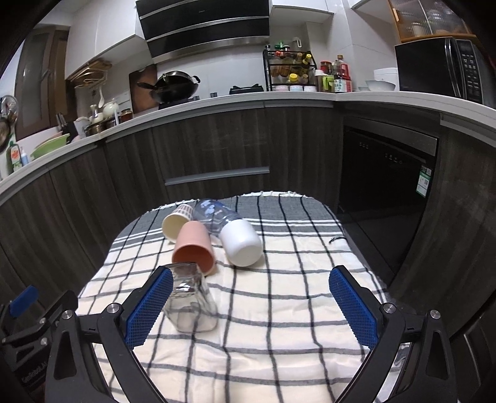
Query: If this photo were flipped left-to-right, would the white cap at (241, 244) be to the right or left of the dishwasher?
Result: right
Query: Scanning the photo from top to bottom, which of the dishwasher or the white cap at (241, 244) would you reach first?
Result: the dishwasher
Query: With only the camera's flash lighting them and equally reflective surfaces, which should I tell someone will look brighter, the dishwasher or the white cap at (241, 244)?
Result: the white cap
Query: After a quarter turn clockwise of the image, which of the pink cup or the dishwasher lies closer to the right edge?
Result: the dishwasher
Query: In 'from the camera, the pink cup is on the ___ of the dishwasher', which option is correct, right or left?
Result: left
Query: If a grayscale depth render shows close things white and distant things black, which would be blacker, the dishwasher or the pink cup?
Result: the dishwasher
